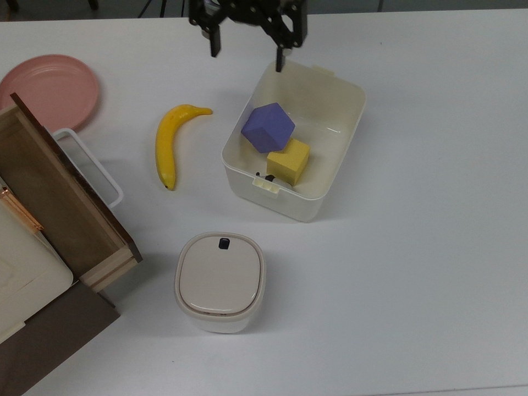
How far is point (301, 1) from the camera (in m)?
0.57
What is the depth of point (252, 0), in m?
0.58
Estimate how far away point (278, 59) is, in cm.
63.1
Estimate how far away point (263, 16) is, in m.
0.58
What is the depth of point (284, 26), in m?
0.61
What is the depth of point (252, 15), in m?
0.58
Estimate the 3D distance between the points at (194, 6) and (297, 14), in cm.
13.3
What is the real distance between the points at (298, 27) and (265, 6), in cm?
4.6
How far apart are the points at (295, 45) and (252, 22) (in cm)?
5.9
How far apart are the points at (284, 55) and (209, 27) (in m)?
0.10
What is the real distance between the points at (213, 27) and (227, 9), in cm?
4.3
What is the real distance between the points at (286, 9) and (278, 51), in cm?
5.8
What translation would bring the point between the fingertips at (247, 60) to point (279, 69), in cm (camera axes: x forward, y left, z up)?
-1.8, -4.3, -1.7
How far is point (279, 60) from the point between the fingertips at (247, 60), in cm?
5.2
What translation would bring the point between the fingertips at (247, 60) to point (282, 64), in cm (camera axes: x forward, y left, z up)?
-2.2, -4.6, -1.1
